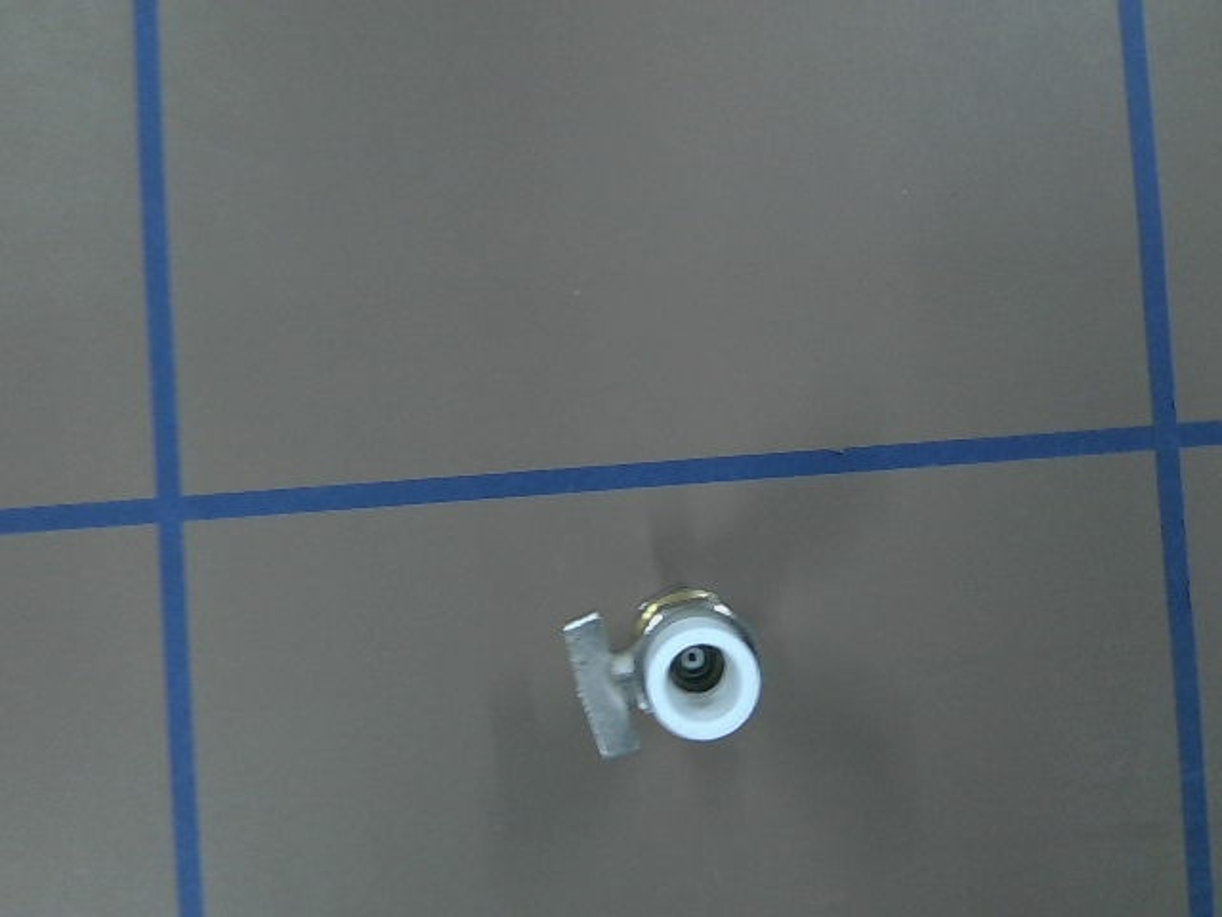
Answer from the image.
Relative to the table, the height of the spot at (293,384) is 0.0cm.
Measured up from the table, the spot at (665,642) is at 6.0cm.
